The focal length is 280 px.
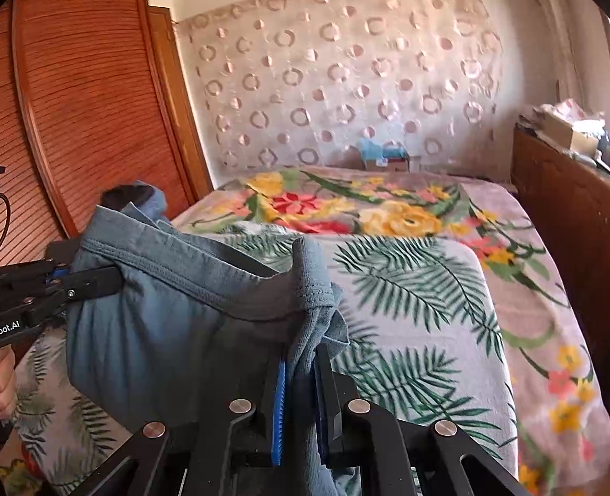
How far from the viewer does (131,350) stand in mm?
148

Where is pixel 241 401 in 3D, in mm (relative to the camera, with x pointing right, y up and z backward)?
(-20, -47, -77)

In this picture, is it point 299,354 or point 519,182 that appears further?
point 519,182

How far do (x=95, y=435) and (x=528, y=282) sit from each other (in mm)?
957

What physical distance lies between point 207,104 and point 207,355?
7.673 ft

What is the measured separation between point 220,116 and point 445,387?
7.631ft

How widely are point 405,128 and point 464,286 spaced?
1780 mm

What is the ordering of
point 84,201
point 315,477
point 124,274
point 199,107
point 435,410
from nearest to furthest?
point 315,477
point 124,274
point 435,410
point 84,201
point 199,107

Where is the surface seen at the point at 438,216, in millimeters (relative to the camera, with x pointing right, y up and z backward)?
(494, 129, -961)

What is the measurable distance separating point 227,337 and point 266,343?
0.029 meters

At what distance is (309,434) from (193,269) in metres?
0.120

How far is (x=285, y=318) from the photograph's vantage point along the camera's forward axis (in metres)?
0.120

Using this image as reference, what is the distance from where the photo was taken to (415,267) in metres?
0.340

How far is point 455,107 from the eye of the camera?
1.537 metres

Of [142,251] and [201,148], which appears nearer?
[142,251]

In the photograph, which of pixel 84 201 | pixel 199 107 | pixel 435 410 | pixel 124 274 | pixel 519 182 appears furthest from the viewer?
pixel 199 107

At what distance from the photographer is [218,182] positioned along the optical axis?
7.826 feet

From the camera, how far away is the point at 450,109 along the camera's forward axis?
155.9 centimetres

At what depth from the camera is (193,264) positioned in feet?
0.556

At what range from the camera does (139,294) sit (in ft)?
0.512

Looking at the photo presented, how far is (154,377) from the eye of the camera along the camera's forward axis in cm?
14.6

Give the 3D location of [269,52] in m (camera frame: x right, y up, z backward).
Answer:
(-0.242, 1.424, -1.668)
